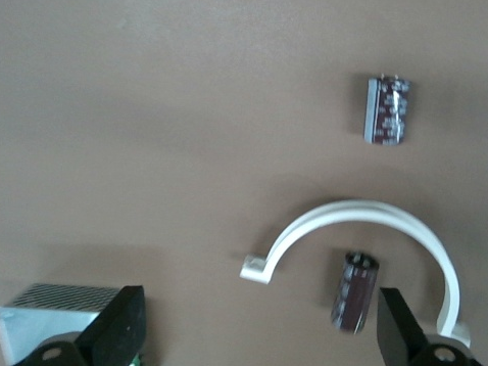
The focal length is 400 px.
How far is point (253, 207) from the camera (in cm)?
34.4
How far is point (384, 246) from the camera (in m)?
0.34
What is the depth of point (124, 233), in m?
0.37
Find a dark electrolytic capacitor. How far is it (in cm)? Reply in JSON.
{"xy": [349, 308], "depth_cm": 32.7}
